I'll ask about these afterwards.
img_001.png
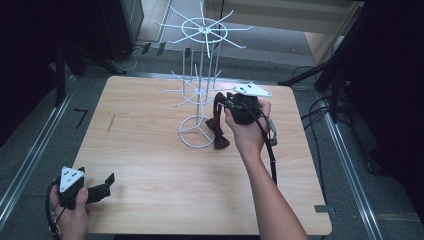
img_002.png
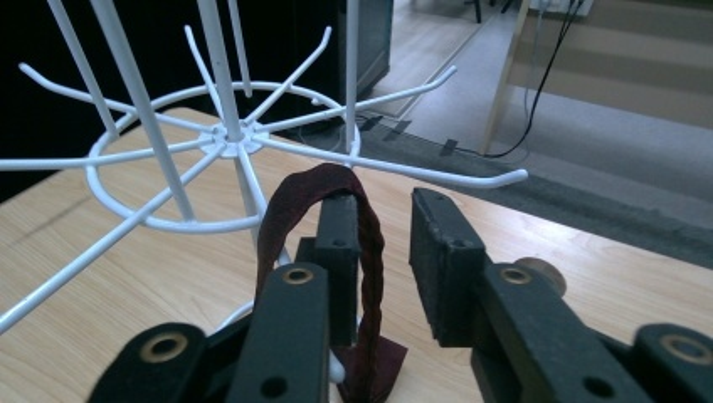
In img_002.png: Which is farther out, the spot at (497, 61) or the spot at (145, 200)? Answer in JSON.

{"estimate": "spot at (497, 61)"}

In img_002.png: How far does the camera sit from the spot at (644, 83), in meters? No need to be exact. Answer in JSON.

{"estimate_m": 1.2}

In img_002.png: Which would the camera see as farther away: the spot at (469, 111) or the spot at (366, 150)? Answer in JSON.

{"estimate": "spot at (469, 111)"}

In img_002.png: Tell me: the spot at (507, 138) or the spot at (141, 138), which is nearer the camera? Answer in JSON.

{"estimate": "spot at (141, 138)"}

